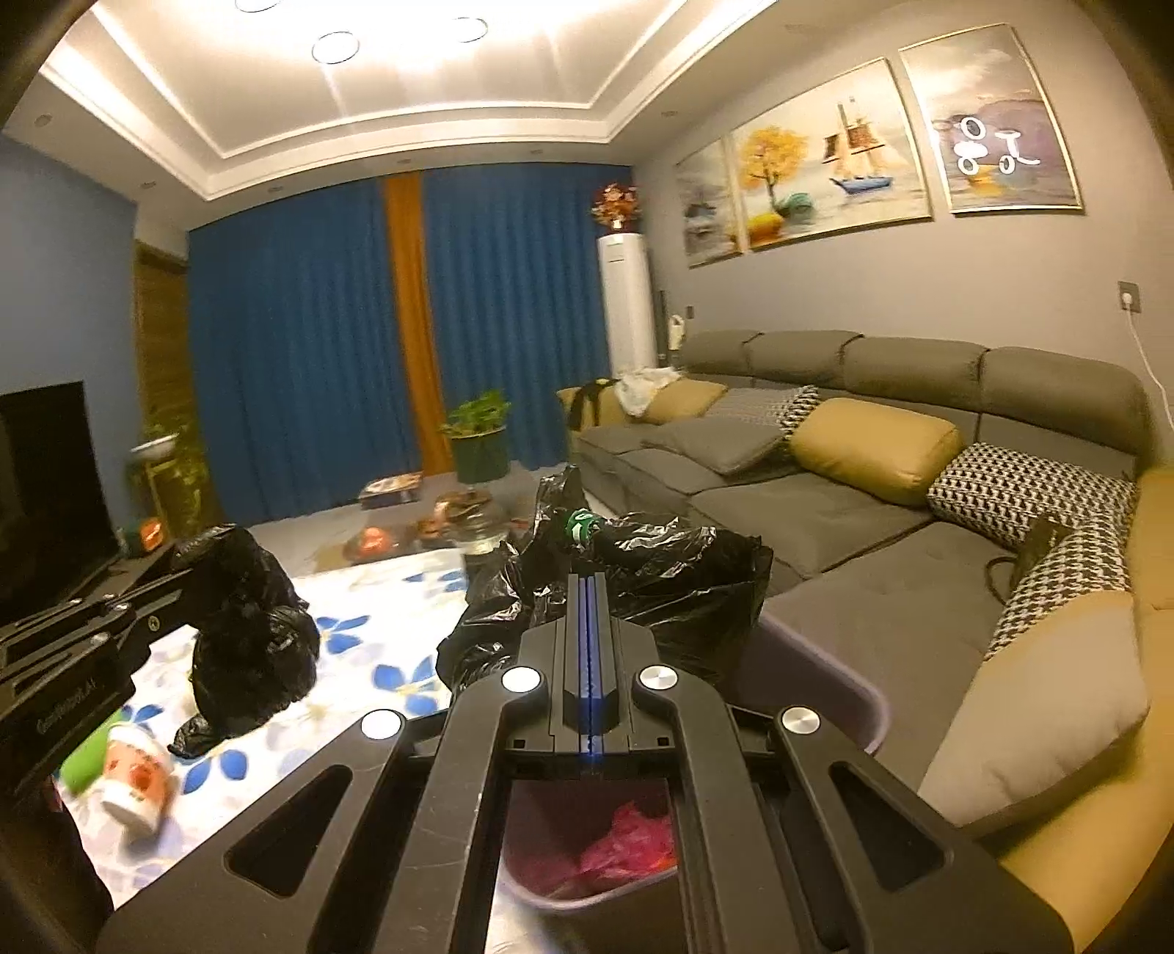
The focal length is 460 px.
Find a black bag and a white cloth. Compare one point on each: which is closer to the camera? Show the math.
Black bag: pixel (254, 657), depth ≈ 13.5 cm
White cloth: pixel (637, 385), depth ≈ 262.3 cm
Comparison: 13.5 < 262.3
Closer: black bag
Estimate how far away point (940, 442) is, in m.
1.065
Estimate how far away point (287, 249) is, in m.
2.477
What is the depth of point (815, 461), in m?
1.480
